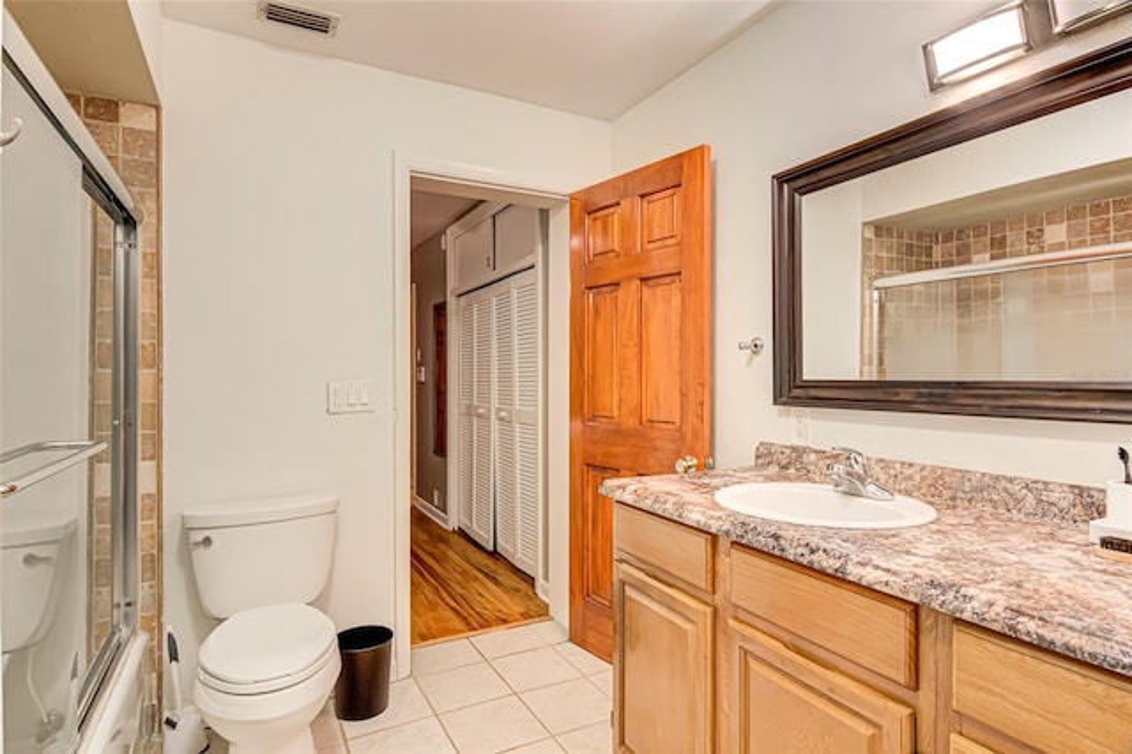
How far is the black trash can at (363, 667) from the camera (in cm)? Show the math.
Edges: (367, 624), (361, 720)
True size ≈ 33.3 cm
Apparent size = √((367 − 361)² + (720 − 624)²) = 96 px
Focal length ≈ 610 px
Distance from the camera = focal length × true size / apparent size = 610 × 33.3 / 96 = 211.6 cm
